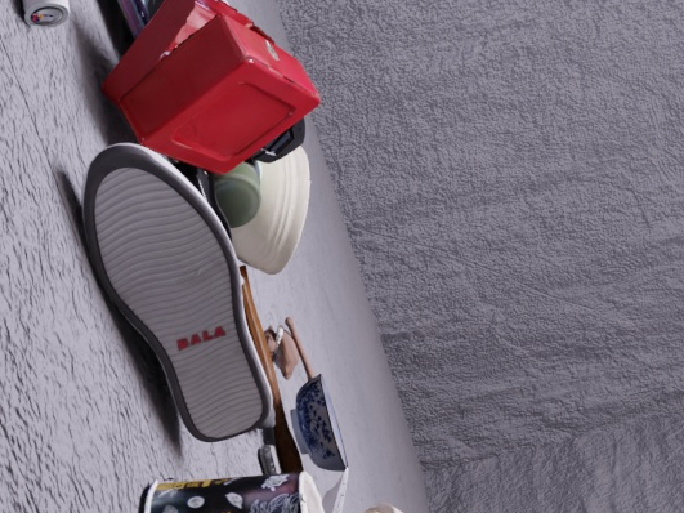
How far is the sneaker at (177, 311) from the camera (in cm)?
91.4
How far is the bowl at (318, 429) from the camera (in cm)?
132.5
